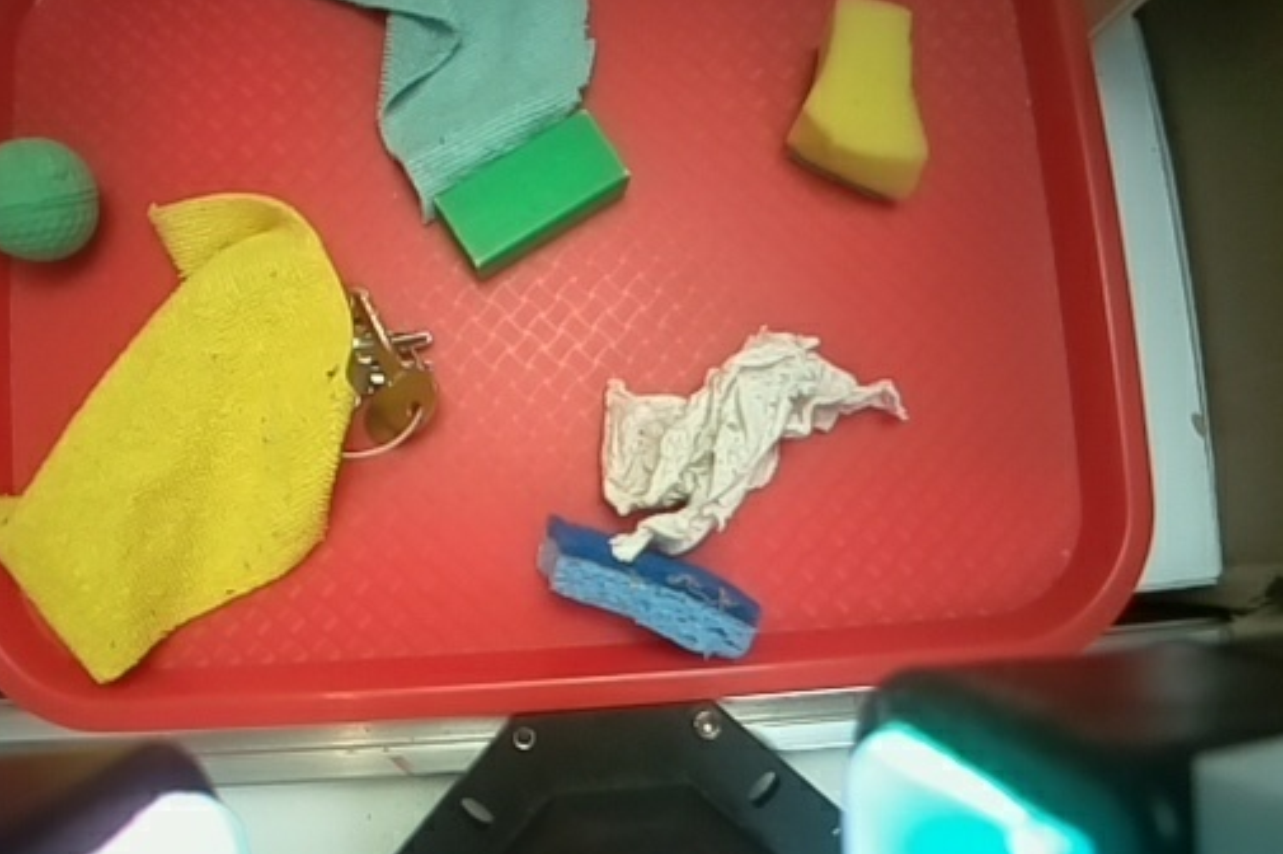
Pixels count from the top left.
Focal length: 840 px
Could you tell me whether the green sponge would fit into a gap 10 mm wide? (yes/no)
No

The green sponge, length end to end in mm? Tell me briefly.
My estimate is 66 mm.

